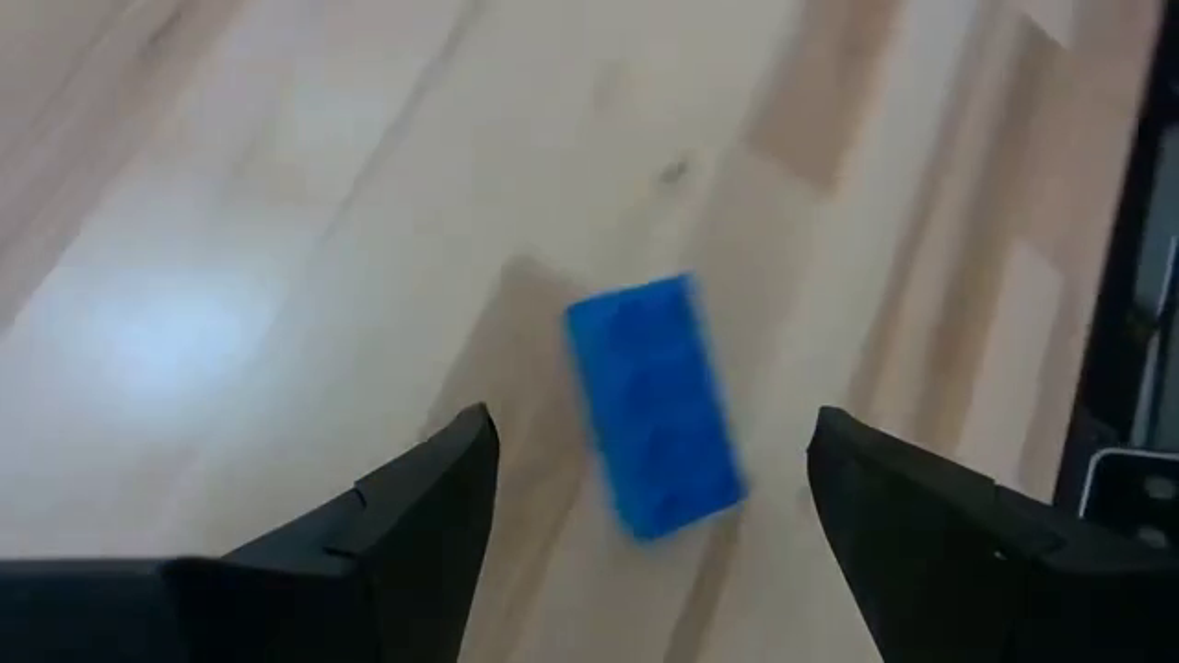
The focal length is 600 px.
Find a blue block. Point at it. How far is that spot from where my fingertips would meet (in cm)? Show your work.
Where the fingertips would meet: pixel (650, 441), depth ≈ 11.0 cm
Blue block: pixel (636, 339), depth ≈ 15.5 cm
Forward = object depth - fingertip depth = 15.5 - 11.0 = 4.5 cm
Right of the fingertips ≈ 0.1 cm
Down from the fingertips ≈ -1.8 cm
Distance = sqrt(forward^2 + right^2 + down^2) = sqrt(4.5^2 + 0.1^2 + (-1.8)^2) = 4.8 cm
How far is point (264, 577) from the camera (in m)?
0.04
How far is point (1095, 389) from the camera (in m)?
0.25
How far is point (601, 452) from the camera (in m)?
0.17
